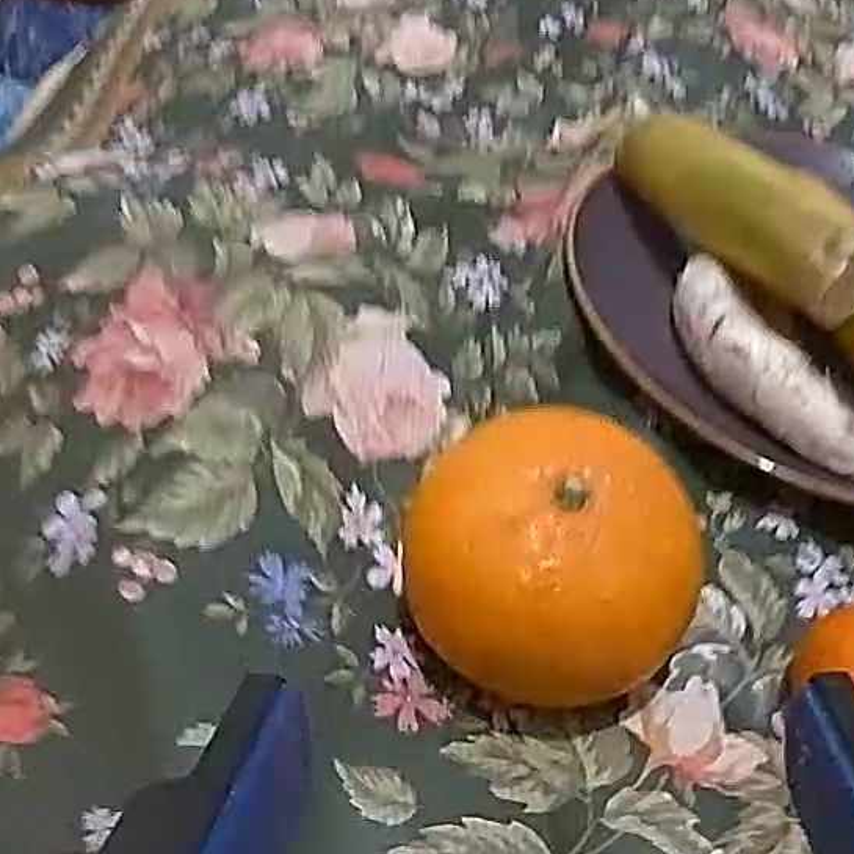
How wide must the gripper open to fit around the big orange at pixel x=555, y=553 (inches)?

2.5

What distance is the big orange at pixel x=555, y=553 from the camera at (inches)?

7.5

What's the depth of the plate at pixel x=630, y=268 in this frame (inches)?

12.4

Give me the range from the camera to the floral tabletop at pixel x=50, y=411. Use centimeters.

24.6

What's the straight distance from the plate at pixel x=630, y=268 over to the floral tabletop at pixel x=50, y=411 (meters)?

0.188

